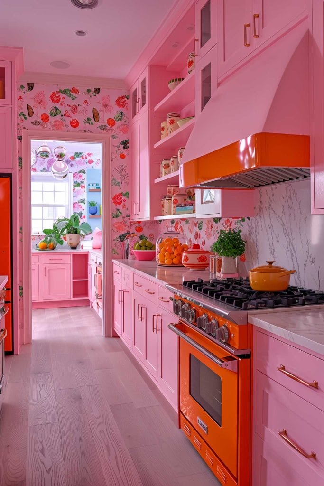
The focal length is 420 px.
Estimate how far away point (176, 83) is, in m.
3.604
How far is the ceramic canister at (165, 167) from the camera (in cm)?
380.1
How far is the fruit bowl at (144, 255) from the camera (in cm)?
428.1
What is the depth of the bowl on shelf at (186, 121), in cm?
333.6
